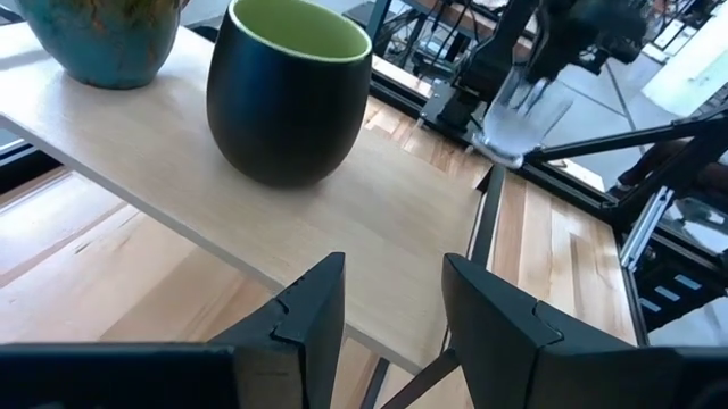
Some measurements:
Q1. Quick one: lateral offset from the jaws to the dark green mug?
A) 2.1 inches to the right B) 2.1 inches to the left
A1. B

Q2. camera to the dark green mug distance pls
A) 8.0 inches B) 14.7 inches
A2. A

